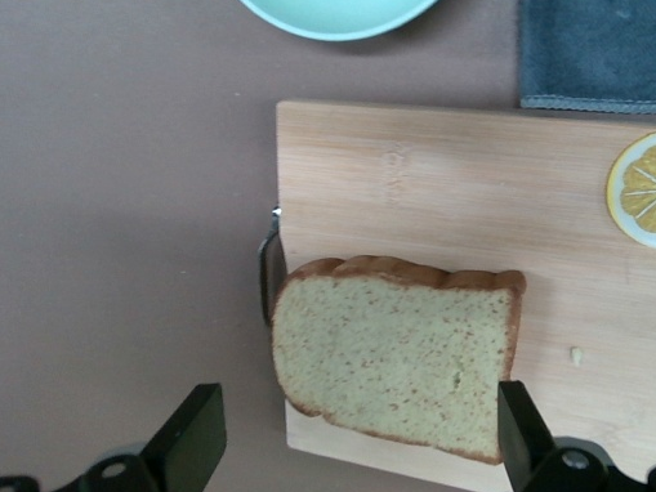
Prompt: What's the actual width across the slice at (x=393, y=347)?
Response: 14.0 cm

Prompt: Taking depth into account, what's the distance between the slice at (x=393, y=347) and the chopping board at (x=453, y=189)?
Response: 9.5 cm

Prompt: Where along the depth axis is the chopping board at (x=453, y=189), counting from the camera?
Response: 26.4 cm

